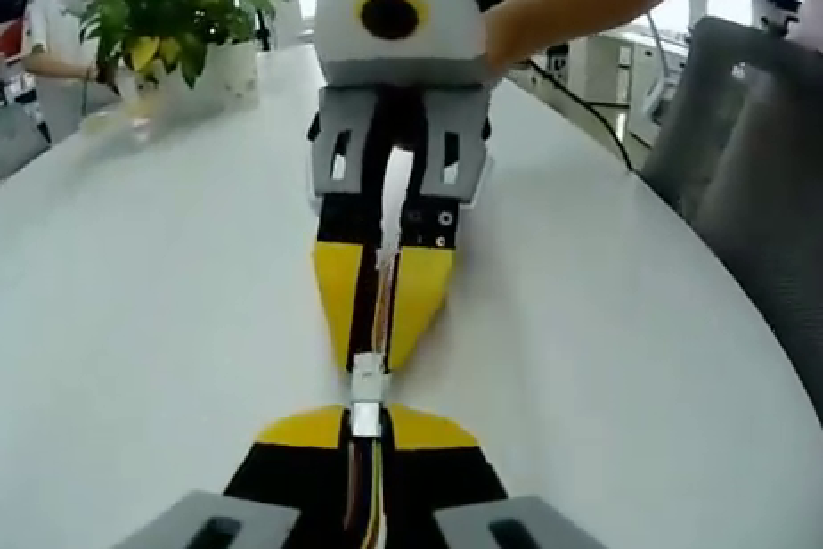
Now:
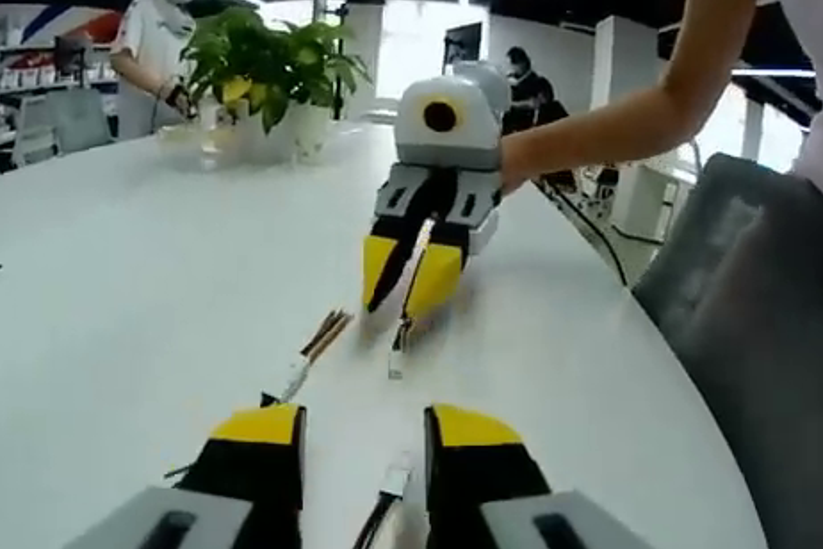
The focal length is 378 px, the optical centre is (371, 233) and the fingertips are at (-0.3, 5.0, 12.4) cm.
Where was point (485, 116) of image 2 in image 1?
[464, 5]
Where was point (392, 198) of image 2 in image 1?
[334, 152]
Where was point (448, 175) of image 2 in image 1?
[408, 101]
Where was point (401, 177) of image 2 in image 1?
[338, 111]
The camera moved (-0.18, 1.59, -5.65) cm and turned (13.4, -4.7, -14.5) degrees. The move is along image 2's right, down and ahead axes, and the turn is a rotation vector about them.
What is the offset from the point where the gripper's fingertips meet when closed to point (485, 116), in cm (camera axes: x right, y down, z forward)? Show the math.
Match in image 1: (464, 5)
Lens distortion: too large to triangulate
Depth: about 24.0 cm
Right of the camera: about 7.7 cm
Down from the camera: about -8.0 cm
Offset = (right, down, depth) - fingertips = (7.7, -8.0, 24.0) - (-0.3, 5.0, 12.4) = (8.0, -13.0, 11.6) cm
Between the fingers? no
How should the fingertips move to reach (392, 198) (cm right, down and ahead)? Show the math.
Match in image 1: (334, 152)
Lens distortion: too large to triangulate
Depth: about 26.1 cm
Right of the camera = (x - centre x) * depth / focal length = (392 - 371) * 26.1 / 378 = 1.4 cm
Down from the camera = (y - centre y) * depth / focal length = (198 - 233) * 26.1 / 378 = -2.4 cm
Offset = (right, down, depth) - fingertips = (1.4, -2.4, 26.1) - (-0.3, 5.0, 12.4) = (1.7, -7.4, 13.7) cm
Between the fingers? no
